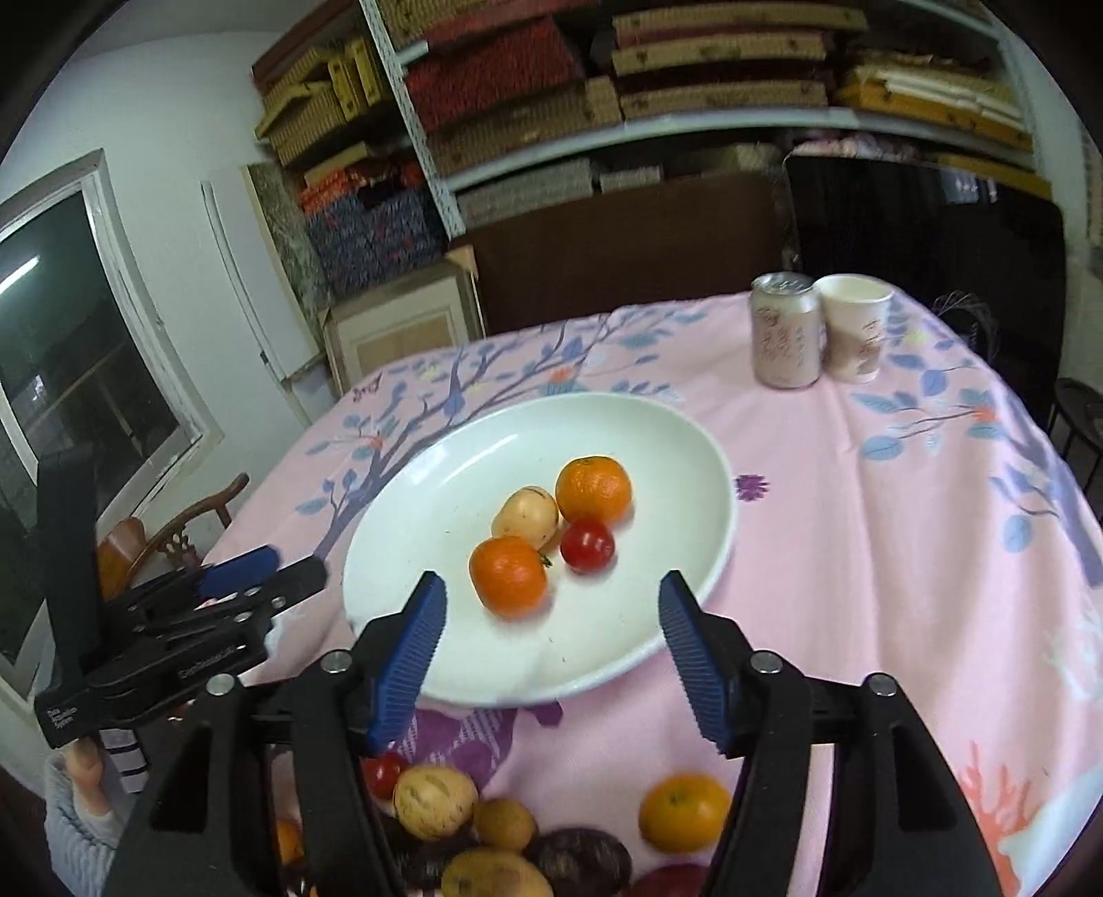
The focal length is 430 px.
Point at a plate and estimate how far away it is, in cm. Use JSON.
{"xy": [428, 484], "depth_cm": 33.7}
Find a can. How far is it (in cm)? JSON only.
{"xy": [786, 330], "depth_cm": 29.5}
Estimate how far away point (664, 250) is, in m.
0.942
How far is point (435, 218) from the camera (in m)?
1.119
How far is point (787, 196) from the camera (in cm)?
75.9
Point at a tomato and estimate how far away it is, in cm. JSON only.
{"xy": [587, 544], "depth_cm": 23.0}
